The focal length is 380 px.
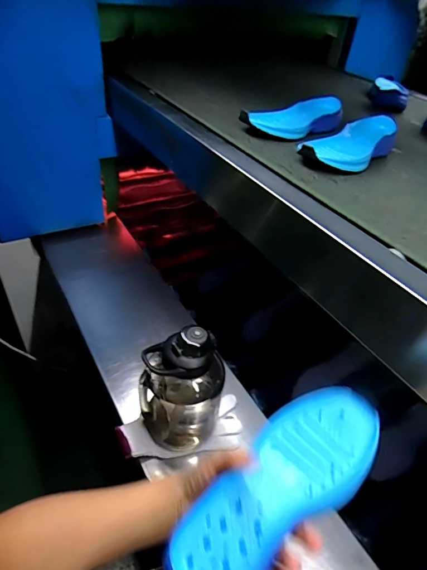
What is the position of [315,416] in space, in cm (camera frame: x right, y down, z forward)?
(10.3, 13.2, 38.3)

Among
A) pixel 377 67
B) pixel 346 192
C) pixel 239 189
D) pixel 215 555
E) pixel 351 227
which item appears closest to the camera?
pixel 215 555

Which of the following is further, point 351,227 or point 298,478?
point 351,227

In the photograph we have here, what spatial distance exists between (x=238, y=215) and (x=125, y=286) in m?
0.862

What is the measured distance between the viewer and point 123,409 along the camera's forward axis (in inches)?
27.26

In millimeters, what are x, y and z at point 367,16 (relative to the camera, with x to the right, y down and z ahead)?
(474, -829, 1179)

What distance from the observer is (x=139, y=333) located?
84.1cm

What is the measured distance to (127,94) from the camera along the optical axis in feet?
2.607

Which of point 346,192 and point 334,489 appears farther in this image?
point 346,192

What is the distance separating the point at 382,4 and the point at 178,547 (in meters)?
1.472

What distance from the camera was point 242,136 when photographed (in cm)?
63.3

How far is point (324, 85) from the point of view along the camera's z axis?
1.286m

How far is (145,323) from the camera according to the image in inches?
34.91

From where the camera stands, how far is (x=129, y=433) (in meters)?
0.632

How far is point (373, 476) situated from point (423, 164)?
55.1 centimetres

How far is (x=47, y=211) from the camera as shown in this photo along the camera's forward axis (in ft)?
3.282

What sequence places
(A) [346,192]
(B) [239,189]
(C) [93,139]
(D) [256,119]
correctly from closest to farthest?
(A) [346,192] < (D) [256,119] < (C) [93,139] < (B) [239,189]

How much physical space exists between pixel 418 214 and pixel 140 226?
84.3 cm

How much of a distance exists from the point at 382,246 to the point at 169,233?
0.809m

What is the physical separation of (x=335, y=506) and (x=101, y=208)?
910 millimetres

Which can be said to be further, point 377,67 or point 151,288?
point 377,67

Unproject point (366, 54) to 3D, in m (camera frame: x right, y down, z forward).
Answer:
(0.494, -0.744, 1.232)

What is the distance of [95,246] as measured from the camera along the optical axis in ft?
3.151
